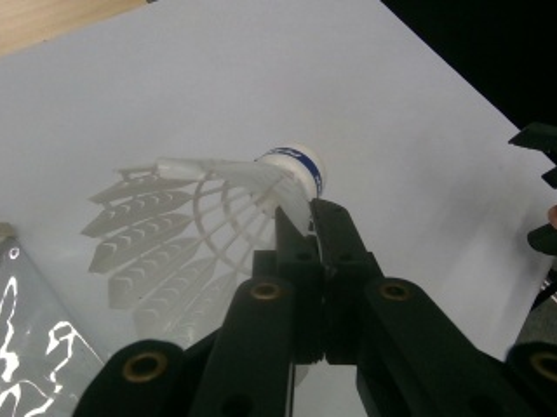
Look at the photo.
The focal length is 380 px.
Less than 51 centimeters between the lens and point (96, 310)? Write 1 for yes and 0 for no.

1

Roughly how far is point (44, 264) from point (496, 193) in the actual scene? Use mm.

458 millimeters

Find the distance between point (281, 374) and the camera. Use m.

0.052 meters

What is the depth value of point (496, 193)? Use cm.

44.0 centimeters

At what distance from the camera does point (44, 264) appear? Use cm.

26.2 centimeters

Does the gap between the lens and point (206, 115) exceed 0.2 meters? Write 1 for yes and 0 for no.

1

